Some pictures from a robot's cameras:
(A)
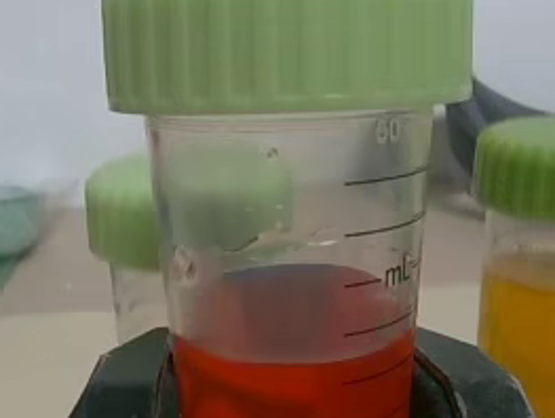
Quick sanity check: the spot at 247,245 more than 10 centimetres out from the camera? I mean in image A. no
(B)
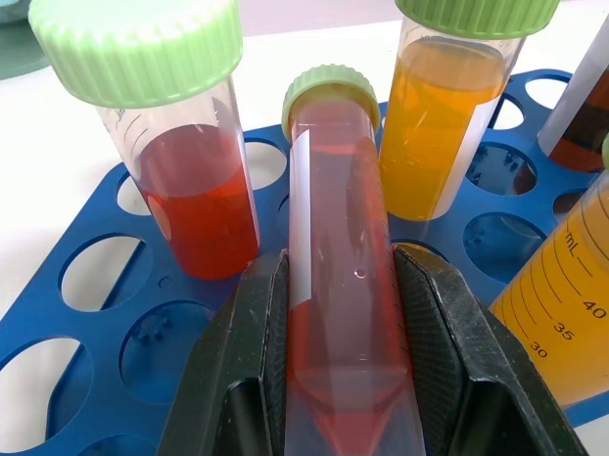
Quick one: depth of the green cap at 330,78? About 12.8 centimetres from the camera.
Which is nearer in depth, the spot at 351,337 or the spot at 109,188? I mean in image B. The spot at 351,337, I think.
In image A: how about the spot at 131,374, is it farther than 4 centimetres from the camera yes
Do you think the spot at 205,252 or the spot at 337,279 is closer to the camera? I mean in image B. The spot at 337,279 is in front.
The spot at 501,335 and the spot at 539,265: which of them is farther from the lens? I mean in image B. Looks like the spot at 539,265.
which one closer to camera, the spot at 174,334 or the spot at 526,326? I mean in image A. The nearer one is the spot at 174,334.
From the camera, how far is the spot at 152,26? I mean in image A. About 7.2 centimetres.
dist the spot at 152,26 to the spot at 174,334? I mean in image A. Approximately 3.1 centimetres.
